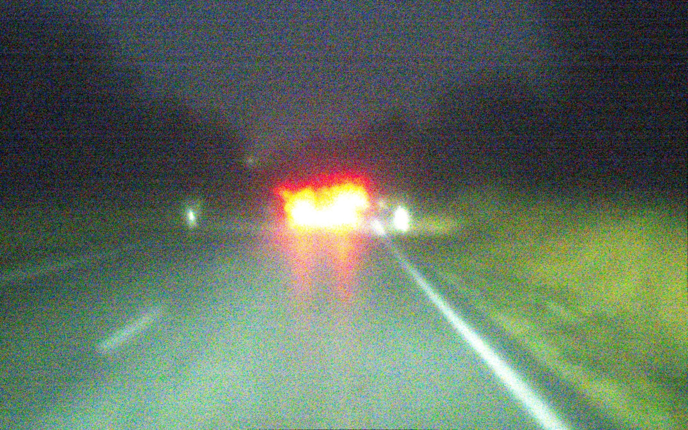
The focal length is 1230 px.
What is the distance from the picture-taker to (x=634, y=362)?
38.9 feet

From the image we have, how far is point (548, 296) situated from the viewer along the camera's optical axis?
19324 millimetres

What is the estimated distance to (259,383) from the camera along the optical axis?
10028 mm

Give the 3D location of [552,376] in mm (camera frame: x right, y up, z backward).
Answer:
(1764, -1381, -10288)

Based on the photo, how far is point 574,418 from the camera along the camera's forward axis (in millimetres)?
8592

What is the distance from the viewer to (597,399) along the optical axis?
944 centimetres

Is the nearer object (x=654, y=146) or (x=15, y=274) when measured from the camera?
(x=15, y=274)

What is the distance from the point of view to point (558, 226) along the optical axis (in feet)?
103

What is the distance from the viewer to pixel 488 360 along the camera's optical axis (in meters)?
11.6

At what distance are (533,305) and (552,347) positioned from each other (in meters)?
5.79

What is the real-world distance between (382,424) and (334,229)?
105 feet

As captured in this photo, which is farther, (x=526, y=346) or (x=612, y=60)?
(x=612, y=60)

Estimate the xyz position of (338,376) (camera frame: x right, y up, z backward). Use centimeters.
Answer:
(-3, -136, -1012)

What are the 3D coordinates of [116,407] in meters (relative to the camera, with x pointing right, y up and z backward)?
(-1.63, -1.42, -8.89)

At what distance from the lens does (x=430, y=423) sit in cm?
818

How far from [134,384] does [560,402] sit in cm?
334

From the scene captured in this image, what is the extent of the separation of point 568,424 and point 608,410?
0.90 m

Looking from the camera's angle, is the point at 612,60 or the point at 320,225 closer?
the point at 612,60

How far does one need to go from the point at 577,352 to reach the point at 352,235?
1097 inches

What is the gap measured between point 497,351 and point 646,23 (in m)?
16.6

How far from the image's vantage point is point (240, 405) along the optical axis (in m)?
8.86

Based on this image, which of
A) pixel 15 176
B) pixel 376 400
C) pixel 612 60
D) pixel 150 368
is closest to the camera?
pixel 376 400

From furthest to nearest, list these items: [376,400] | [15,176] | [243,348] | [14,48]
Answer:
[14,48]
[15,176]
[243,348]
[376,400]
